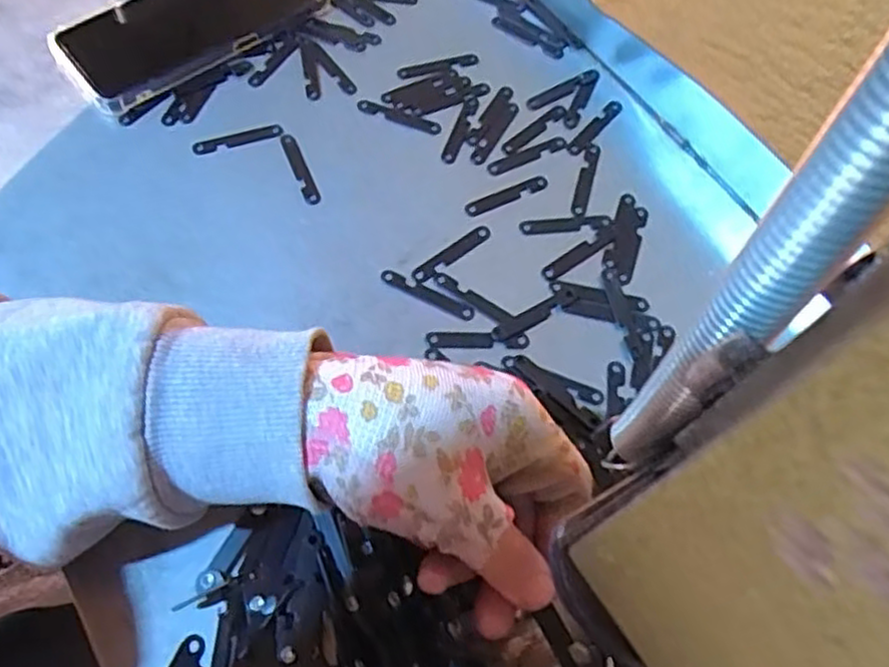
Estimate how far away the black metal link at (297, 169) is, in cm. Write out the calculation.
Edge pixels: (284, 133), (315, 205)
Real span: about 4.4 cm
Span in the image = sqrt((315 - 284)^2 + (205 - 133)^2) = 78 px
Focal length: about 730 px
Distance from the camera = focal length * real span / span in the image = 730 * 4.4 / 78 = 41.2 cm
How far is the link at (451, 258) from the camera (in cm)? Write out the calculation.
Edge pixels: (413, 279), (488, 229)
Real span: about 4.9 cm
Span in the image = sqrt((488 - 413)^2 + (279 - 229)^2) = 90 px
Distance from the camera = focal length * real span / span in the image = 730 * 4.9 / 90 = 39.7 cm
